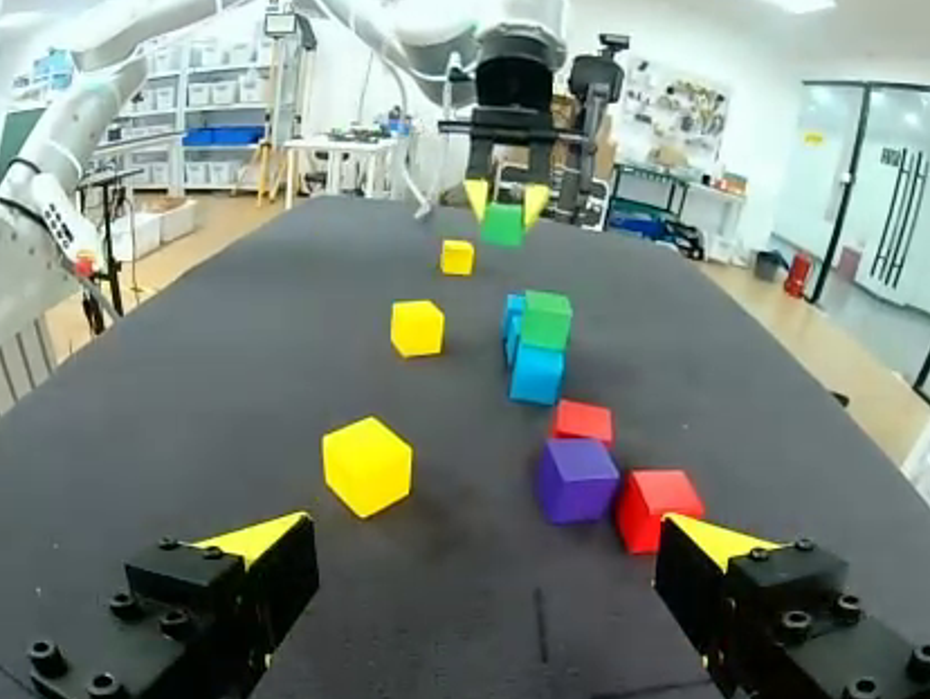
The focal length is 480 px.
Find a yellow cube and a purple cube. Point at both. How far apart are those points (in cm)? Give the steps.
Yellow cube: at (367, 459), depth ≈ 19.7 cm
Purple cube: at (576, 466), depth ≈ 21.7 cm
Gap across the image ≈ 9.3 cm
Depth gap = 21.7 - 19.7 = 2.0 cm
Straight-line distance = √(gap across the image² + depth gap²) = √(9.3² + 2.0²) = 9.5 cm
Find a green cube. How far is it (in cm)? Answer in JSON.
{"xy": [546, 320], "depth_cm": 30.8}
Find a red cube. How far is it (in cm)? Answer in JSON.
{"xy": [652, 495], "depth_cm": 20.6}
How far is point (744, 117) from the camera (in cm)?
412.0
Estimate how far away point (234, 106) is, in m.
3.707
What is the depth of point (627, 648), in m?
0.162
